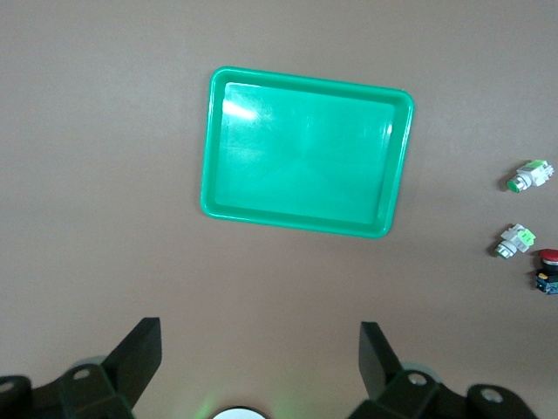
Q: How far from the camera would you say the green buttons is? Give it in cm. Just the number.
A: 59.8
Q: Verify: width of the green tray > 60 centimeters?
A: no
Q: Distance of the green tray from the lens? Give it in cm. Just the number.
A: 59.5
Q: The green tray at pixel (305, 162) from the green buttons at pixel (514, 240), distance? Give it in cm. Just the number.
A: 39.9
